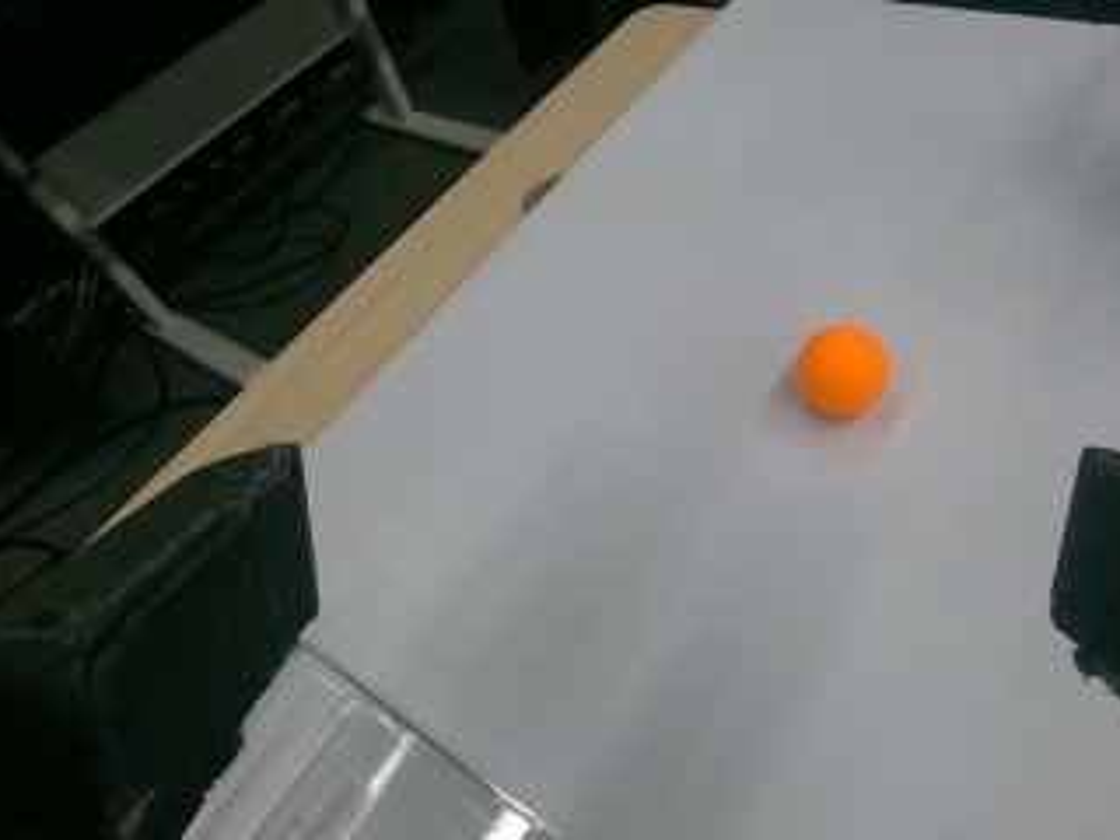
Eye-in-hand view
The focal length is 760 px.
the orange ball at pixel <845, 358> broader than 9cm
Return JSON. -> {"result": false}
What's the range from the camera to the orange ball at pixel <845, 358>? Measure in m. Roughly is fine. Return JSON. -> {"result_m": 0.33}
